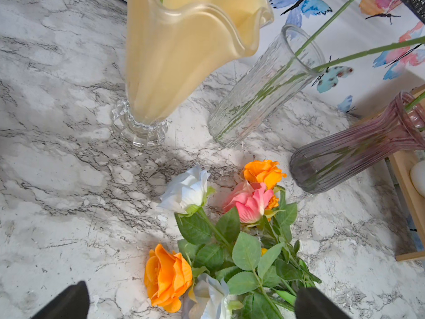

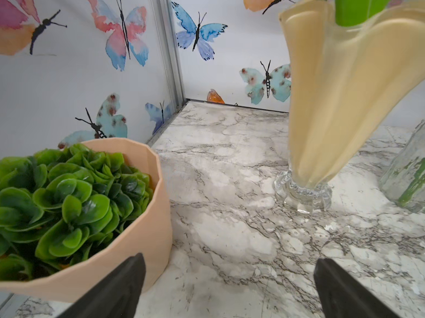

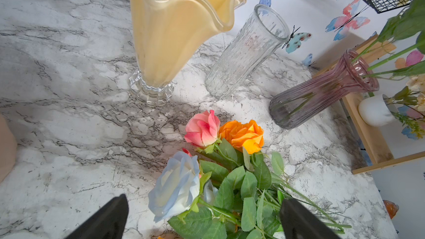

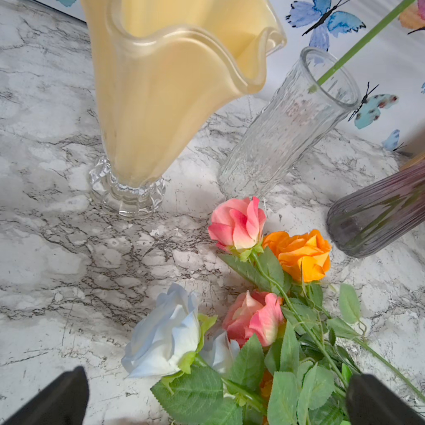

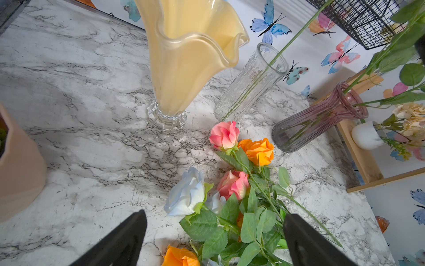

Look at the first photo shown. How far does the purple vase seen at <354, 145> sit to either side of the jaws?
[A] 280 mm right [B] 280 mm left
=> A
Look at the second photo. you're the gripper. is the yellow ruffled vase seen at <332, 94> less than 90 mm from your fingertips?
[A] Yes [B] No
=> B
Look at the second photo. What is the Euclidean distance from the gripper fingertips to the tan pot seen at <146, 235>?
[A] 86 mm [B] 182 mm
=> A
